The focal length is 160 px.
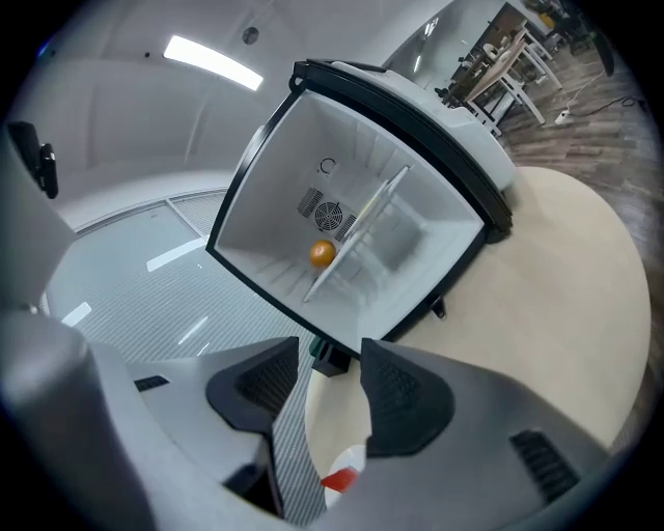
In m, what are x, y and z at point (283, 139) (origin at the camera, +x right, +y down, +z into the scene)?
(-0.096, -0.246, 0.255)

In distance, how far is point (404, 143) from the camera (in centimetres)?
21.2

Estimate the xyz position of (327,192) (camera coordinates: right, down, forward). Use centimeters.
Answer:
(-1.5, -21.3, 44.4)

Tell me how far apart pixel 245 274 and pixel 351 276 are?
317 mm

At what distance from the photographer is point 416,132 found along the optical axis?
0.184 meters

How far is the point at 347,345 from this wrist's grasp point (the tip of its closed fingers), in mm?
264

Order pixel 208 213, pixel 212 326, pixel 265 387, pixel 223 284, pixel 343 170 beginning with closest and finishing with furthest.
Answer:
pixel 265 387 < pixel 343 170 < pixel 212 326 < pixel 223 284 < pixel 208 213

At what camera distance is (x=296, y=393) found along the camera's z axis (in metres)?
0.642

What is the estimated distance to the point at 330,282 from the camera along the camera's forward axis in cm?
51.1

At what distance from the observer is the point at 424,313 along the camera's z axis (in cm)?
31.0

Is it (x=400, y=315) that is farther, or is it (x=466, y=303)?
(x=400, y=315)

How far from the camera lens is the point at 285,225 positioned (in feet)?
1.594

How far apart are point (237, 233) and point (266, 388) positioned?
1.177 feet

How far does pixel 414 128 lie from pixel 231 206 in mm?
357

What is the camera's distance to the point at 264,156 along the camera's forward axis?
0.251 m

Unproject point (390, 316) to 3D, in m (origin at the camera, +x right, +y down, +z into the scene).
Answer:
(0.130, 0.119, 0.328)

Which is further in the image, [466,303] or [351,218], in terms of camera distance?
[351,218]

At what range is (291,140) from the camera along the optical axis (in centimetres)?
27.1

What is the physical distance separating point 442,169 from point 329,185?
0.308m

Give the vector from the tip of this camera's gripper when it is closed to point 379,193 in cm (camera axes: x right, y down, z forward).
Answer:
(9.2, -18.1, 15.8)

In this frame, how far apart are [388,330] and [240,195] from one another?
0.414 m

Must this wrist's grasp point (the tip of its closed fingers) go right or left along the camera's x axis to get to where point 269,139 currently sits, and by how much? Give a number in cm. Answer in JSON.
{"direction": "left", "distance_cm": 10.9}

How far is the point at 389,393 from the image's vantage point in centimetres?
7.4

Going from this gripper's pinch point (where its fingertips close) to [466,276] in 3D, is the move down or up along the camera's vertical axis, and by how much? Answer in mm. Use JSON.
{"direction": "up", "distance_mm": 27}

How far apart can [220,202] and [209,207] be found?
0.176 meters

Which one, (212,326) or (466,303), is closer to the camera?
(466,303)

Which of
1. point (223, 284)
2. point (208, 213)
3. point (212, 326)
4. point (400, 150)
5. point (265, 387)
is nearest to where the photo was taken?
point (265, 387)
